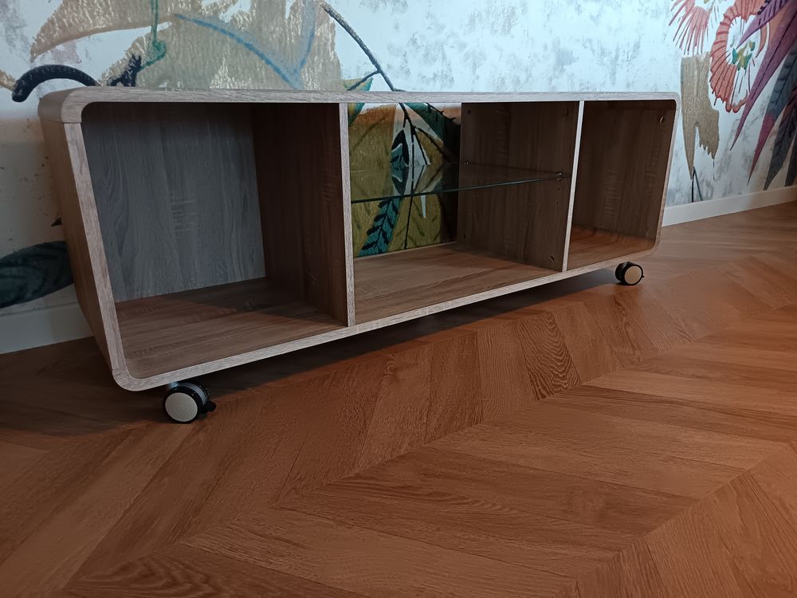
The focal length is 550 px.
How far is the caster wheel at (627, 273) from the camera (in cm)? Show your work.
Opposite edges: (614, 273), (643, 273)
True span ≈ 8.3 cm
Span in pixels = 643 - 614 = 29 px
Depth = focal length × true span / span in pixels = 550 × 8.3 / 29 = 157.4 cm
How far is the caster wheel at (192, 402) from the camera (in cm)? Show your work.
Opposite edges: (162, 405), (216, 405)
True span ≈ 8.8 cm
Span in pixels = 216 - 162 = 54 px
Depth = focal length × true span / span in pixels = 550 × 8.8 / 54 = 89.6 cm
